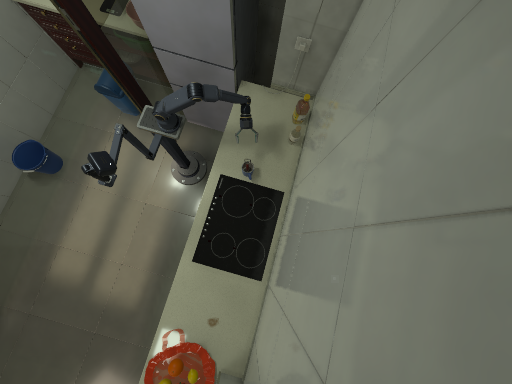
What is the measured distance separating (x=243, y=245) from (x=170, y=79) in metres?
1.391

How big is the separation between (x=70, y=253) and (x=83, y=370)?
1.001 metres

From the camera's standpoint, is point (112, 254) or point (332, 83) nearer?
point (332, 83)

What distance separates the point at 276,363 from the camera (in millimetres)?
764

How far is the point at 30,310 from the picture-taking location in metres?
2.018

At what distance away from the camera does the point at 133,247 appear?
2.173 metres

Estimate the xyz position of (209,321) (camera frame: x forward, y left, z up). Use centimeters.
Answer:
(135.2, 27.6, -76.8)

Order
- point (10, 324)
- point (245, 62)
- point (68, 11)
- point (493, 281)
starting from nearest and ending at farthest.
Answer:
point (493, 281)
point (68, 11)
point (245, 62)
point (10, 324)

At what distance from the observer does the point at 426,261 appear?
27.6 centimetres

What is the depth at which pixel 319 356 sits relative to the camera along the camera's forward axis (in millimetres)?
477

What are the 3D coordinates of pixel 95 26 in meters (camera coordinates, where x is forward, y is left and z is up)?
(1.093, 0.769, 0.793)

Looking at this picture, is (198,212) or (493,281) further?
(198,212)

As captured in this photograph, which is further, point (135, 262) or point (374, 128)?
point (135, 262)

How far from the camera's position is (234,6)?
3.779ft

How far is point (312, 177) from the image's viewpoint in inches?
40.26

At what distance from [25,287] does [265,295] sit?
2.255 metres

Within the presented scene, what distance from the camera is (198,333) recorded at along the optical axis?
1336 millimetres

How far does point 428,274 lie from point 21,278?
302.1 cm

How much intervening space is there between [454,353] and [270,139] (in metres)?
1.497

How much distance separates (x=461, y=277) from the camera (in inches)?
8.97

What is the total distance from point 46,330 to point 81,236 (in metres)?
0.825

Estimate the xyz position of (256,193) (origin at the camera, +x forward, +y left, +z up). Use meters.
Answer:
(1.522, -0.003, -0.010)

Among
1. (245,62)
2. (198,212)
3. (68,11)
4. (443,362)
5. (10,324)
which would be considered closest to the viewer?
(443,362)
